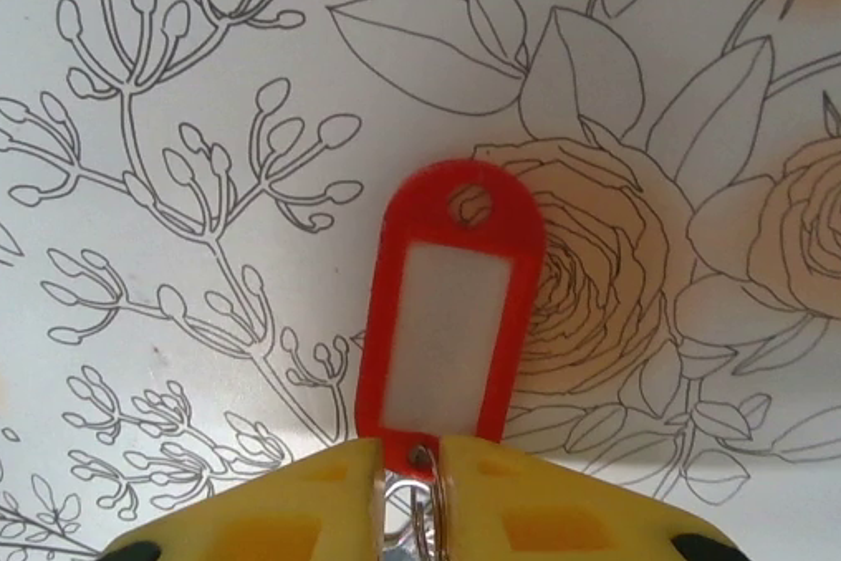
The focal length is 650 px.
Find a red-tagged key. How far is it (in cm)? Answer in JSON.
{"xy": [456, 278], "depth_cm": 8.7}
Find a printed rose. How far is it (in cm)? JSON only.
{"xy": [618, 265], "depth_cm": 8.8}
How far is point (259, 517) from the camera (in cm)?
7.0
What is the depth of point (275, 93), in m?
0.086
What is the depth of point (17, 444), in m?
0.110
